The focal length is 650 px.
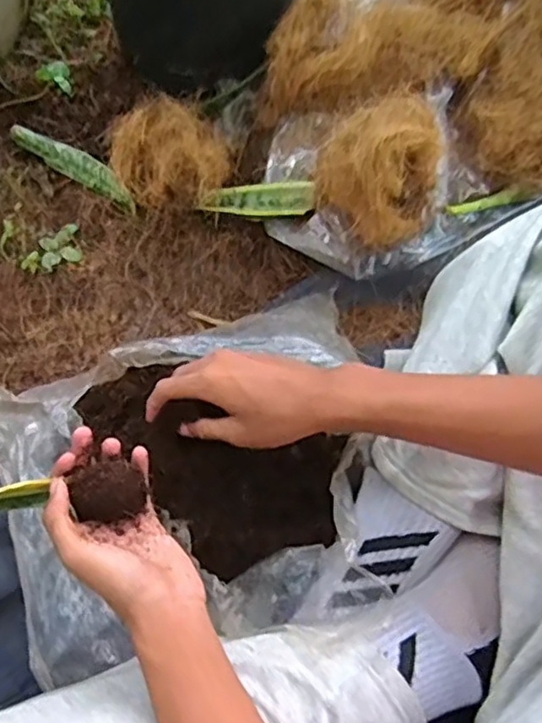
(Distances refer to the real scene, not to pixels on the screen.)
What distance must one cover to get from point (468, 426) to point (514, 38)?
0.456 metres

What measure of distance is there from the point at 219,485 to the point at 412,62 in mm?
491

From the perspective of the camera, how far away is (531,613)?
477mm

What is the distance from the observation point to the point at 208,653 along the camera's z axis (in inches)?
15.96

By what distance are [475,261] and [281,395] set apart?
21.3 cm

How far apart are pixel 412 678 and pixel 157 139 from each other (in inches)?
21.17

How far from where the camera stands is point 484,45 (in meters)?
0.695

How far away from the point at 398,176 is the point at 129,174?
0.887 ft

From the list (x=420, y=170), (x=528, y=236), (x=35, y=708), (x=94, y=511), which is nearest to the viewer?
(x=35, y=708)

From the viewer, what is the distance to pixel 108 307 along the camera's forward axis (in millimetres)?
680

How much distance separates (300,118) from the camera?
0.692 m

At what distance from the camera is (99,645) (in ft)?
1.688

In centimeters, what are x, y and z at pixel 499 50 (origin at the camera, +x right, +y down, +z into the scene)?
(22.7, -31.2, 70.1)

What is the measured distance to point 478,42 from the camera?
0.696 m

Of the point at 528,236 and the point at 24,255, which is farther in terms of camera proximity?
the point at 24,255

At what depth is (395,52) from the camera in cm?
73.3

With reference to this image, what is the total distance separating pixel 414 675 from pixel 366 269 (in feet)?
1.227

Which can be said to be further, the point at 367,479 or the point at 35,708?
the point at 367,479

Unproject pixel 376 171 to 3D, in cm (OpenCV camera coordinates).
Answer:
(9.1, -16.5, 59.2)

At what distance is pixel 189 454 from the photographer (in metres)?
0.589

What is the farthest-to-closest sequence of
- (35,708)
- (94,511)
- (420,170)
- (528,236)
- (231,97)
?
(231,97) → (420,170) → (528,236) → (94,511) → (35,708)

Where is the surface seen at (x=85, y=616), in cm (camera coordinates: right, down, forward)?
(-15.6, 21.5, 52.0)

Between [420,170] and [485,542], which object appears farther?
[420,170]
